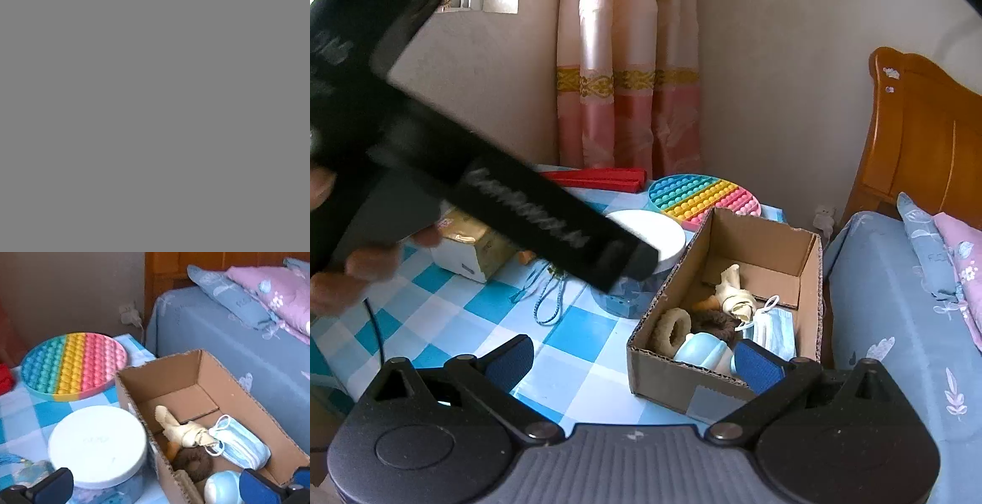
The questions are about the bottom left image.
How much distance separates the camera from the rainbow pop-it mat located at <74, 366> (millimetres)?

469 mm or so.

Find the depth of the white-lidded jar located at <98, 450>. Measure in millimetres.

Roughly 250 mm from the viewpoint.

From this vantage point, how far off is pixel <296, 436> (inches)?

25.5 in.

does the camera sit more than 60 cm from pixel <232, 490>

No

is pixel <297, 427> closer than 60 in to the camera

Yes

